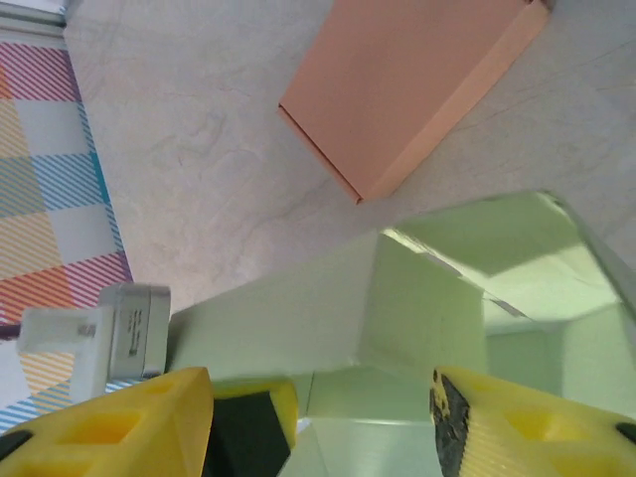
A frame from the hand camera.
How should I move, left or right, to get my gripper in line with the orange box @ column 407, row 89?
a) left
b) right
b
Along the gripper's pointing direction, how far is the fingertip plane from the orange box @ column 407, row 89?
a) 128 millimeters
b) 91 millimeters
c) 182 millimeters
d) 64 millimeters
c
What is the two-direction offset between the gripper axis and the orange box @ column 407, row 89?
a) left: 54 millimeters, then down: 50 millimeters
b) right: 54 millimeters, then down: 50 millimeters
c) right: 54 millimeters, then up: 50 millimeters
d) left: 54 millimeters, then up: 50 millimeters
c
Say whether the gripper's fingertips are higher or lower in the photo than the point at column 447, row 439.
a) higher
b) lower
a
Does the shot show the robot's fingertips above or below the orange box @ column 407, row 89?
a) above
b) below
b
